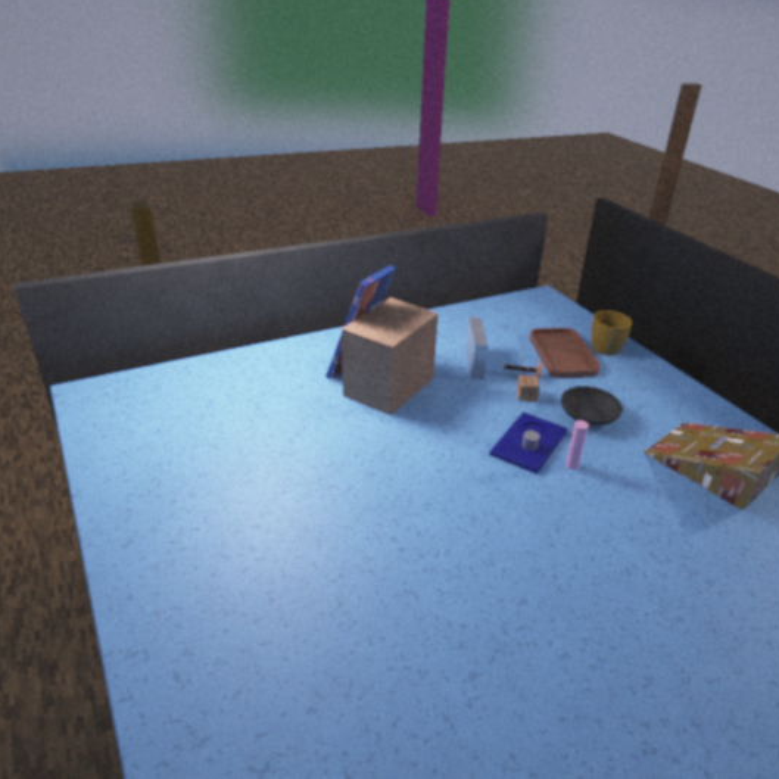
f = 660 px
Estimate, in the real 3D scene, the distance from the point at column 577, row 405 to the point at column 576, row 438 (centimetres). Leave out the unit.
17.5
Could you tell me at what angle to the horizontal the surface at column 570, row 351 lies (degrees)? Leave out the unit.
0
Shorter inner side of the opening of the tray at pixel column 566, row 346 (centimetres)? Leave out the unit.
9.0
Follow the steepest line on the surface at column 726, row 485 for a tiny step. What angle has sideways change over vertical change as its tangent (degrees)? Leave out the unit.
0
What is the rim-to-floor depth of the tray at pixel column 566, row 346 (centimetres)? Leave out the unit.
1.1
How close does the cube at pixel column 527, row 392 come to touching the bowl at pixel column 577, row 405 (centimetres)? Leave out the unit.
3.8
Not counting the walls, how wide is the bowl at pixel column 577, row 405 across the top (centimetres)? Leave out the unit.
9.4
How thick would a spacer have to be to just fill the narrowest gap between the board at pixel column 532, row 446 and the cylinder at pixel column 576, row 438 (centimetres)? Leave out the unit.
2.7
